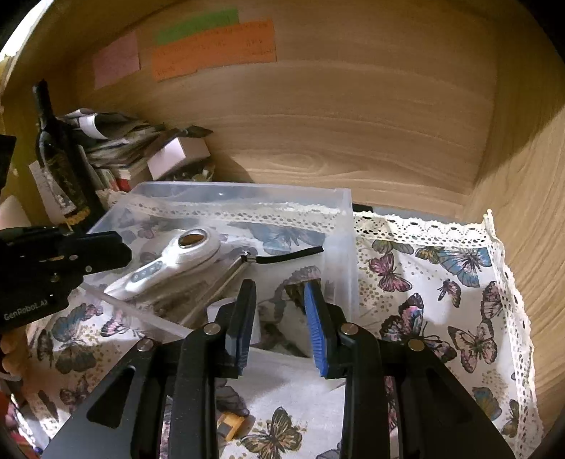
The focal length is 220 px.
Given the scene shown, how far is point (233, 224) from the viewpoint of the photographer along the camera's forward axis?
0.284 m

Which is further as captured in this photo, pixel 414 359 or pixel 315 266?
pixel 315 266

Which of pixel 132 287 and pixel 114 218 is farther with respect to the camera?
pixel 114 218

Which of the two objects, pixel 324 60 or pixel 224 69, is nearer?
pixel 324 60

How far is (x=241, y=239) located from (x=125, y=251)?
5.65 inches

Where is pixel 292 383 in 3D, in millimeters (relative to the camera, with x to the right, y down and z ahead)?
(8, 116, 138)

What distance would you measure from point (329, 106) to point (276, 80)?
79 mm

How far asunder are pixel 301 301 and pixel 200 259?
102 mm

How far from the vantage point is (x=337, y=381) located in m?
0.137

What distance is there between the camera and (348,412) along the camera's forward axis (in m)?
0.043

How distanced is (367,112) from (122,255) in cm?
30.9

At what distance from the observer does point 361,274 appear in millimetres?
216

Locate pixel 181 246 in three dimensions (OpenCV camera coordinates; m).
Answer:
(-0.099, 0.016, 0.201)

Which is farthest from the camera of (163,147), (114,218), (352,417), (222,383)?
(163,147)

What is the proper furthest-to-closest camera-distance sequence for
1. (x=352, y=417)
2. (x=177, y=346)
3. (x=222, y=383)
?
(x=222, y=383) > (x=177, y=346) > (x=352, y=417)

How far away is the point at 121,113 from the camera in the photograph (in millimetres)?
260

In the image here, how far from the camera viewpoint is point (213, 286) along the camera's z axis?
205 millimetres

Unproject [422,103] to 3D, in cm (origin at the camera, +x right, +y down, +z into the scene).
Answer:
(18.3, -16.6, 21.4)

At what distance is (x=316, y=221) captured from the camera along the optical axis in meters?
0.272

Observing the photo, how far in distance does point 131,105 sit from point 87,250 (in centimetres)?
33.9

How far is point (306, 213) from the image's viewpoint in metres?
0.275

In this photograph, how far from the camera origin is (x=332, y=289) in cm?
20.4

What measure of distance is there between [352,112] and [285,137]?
0.102m
